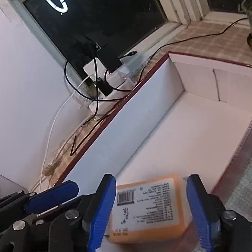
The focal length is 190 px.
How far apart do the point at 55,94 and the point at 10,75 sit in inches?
4.68

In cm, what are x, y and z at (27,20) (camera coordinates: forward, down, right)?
(30.7, -21.9, -21.5)

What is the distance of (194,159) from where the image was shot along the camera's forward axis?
275 mm

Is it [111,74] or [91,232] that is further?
[111,74]

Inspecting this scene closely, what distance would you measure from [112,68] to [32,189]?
1.247 feet

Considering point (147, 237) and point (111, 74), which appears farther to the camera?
point (111, 74)

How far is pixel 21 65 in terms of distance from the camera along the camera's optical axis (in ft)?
1.096

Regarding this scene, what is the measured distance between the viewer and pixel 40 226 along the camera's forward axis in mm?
74

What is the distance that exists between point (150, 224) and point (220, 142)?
0.550 feet

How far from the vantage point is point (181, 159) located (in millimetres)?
287

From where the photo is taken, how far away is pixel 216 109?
0.307m

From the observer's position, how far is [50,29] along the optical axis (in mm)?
383

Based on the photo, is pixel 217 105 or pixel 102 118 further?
pixel 102 118

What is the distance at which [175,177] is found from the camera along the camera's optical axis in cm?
22.6

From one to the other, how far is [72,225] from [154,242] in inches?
8.22

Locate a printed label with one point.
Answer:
[150, 205]

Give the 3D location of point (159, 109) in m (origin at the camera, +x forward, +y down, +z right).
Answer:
(0.341, -0.030, 0.062)

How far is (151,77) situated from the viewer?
0.299 metres
